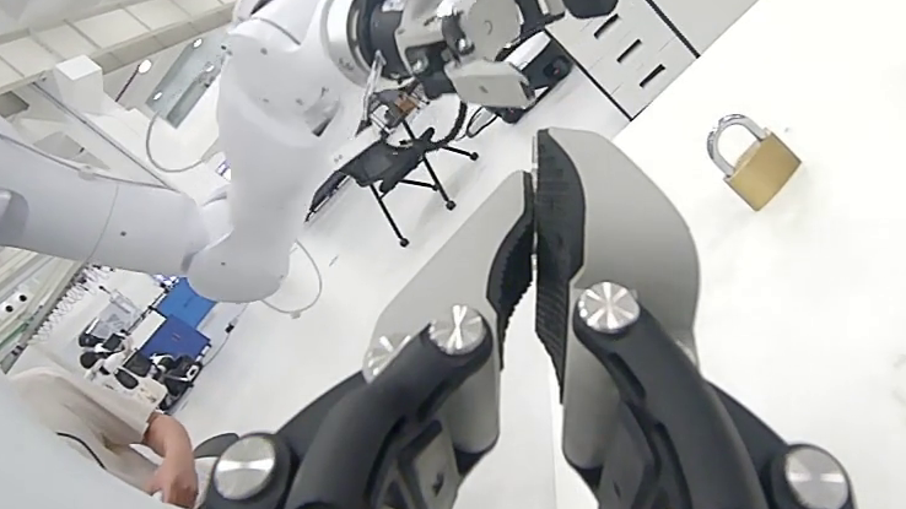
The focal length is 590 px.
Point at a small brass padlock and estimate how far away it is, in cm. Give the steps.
Pixel: (766, 164)
Edge pixels: (727, 178), (771, 133)
Apparent size = √((771 − 727)² + (178 − 133)²) = 63 px
True size ≈ 3.9 cm
Depth = focal length × true size / apparent size = 590 × 3.9 / 63 = 36.5 cm
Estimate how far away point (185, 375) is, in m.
4.472
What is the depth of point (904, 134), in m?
0.322
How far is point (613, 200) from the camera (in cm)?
10.2
